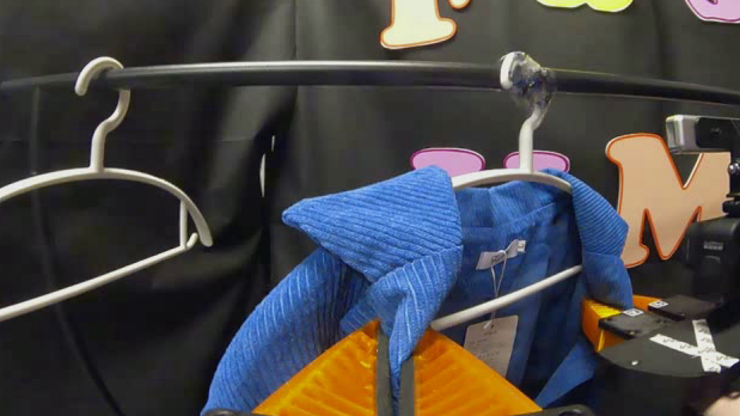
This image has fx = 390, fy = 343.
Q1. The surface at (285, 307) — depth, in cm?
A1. 14.9 centimetres

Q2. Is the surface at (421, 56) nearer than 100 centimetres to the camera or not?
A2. yes

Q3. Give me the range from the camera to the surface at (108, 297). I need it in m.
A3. 0.549 metres

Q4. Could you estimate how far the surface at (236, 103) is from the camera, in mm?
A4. 759 millimetres

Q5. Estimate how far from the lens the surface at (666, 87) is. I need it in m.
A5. 0.219 metres

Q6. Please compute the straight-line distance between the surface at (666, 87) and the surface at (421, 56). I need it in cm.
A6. 58.0 centimetres

